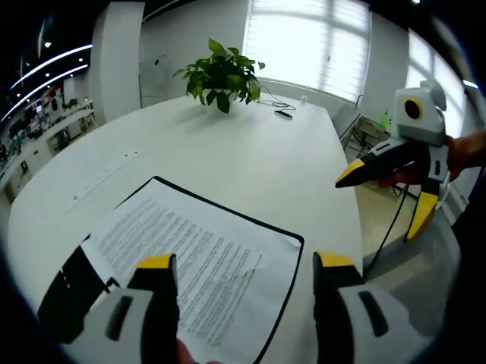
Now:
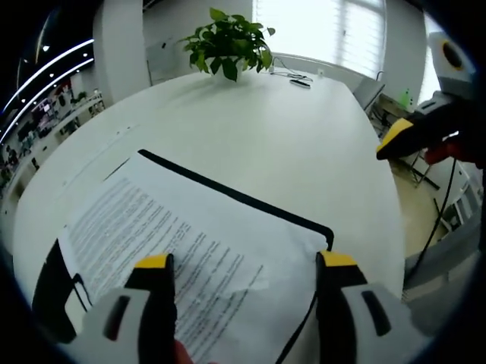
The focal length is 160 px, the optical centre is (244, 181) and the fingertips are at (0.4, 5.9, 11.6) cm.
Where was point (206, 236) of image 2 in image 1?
[224, 240]
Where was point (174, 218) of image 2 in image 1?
[199, 228]
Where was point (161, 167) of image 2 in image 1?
[176, 191]
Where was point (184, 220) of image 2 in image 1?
[206, 229]
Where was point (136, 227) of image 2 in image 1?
[168, 236]
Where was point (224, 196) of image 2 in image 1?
[228, 213]
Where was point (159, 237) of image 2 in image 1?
[189, 242]
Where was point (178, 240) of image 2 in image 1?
[204, 242]
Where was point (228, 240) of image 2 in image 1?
[237, 241]
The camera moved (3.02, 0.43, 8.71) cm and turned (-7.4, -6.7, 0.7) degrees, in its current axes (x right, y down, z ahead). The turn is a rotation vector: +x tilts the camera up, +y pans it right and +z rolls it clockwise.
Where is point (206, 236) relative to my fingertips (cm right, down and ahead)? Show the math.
Same point in image 1: (224, 240)
Lens distortion: small
Without the rotation = (224, 240) rotated by (7.4, 6.7, -0.7) degrees = (244, 217)
Parallax in x = 244 - 206 = 38 px
Pixels from centre = 244 - 244 = 0 px
Depth = (focal length * move right - pixels from centre * move ahead) / parallax = (160 * 3.02 - 0 * 8.71) / 38 = (483.2 - 0) / 38 = 483.2 / 38 = 12.7 cm
Right of the camera ≈ -3.2 cm
Down from the camera ≈ 4.7 cm
Offset = (right, down, depth) - fingertips = (-3.2, 4.7, 12.7) - (0.4, 5.9, 11.6) = (-3.6, -1.2, 1.1) cm
Would closing now pinch that exact spot? maybe
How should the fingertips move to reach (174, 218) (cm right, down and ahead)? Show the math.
Same point in image 1: (199, 228)
Lens distortion: small
Without the rotation = (199, 228) rotated by (7.4, 6.7, -0.7) degrees = (220, 206)
Parallax in x = 220 - 174 = 46 px
Pixels from centre = 220 - 244 = -24 px
Depth = (focal length * move right - pixels from centre * move ahead) / parallax = (160 * 3.02 - (-24) * 8.71) / 46 = (483.2 - (-209.04)) / 46 = 692.24 / 46 = 15.0 cm
Right of the camera ≈ -7.2 cm
Down from the camera ≈ 3.7 cm
Offset = (right, down, depth) - fingertips = (-7.2, 3.7, 15.0) - (0.4, 5.9, 11.6) = (-7.6, -2.2, 3.4) cm
Would closing now pinch that exact spot? no
